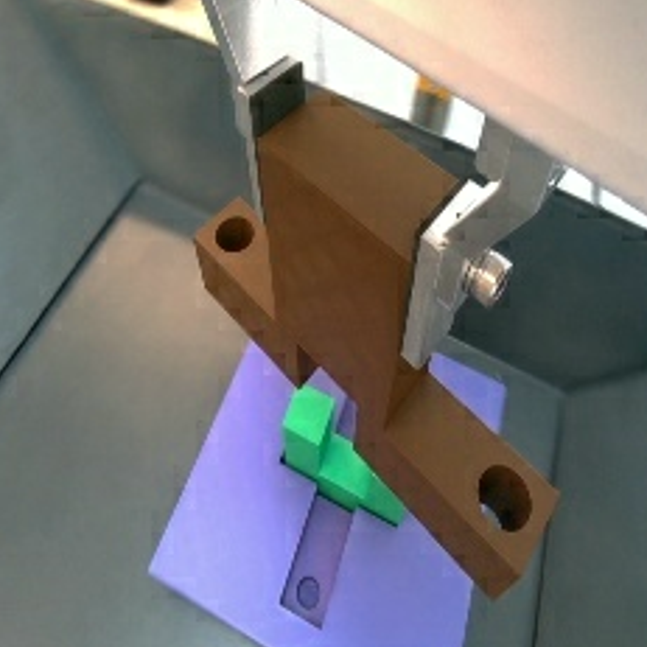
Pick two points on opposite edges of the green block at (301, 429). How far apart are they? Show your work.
Actual size ≈ 3.2 cm
Edge pixels: (285, 425), (328, 437)
Apparent size = sqrt((328 - 285)^2 + (437 - 425)^2) = 45 px
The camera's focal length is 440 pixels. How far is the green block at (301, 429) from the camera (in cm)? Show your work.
Distance from the camera = focal length * actual size / apparent size = 440 * 3.2 / 45 = 31.3 cm
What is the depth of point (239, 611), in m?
0.317
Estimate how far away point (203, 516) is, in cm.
34.2
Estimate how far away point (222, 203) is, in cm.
51.3
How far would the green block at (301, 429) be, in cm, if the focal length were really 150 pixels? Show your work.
Distance from the camera = focal length * actual size / apparent size = 150 * 3.2 / 45 = 10.7 cm
